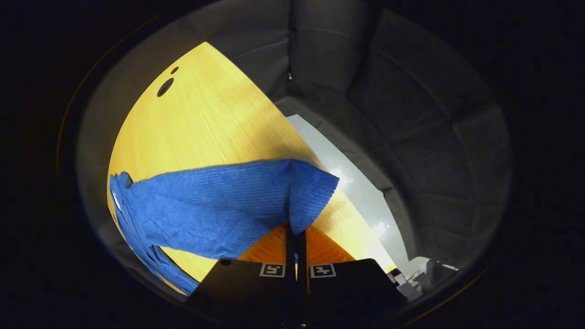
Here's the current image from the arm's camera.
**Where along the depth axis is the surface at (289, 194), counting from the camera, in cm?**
13.7 cm.

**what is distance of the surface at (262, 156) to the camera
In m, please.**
0.150 m.

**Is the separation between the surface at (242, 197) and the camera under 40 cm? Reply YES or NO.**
YES.

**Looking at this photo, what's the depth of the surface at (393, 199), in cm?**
62.0 cm.

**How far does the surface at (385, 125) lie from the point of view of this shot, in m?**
0.409 m.

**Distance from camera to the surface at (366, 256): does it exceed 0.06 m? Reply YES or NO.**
YES.

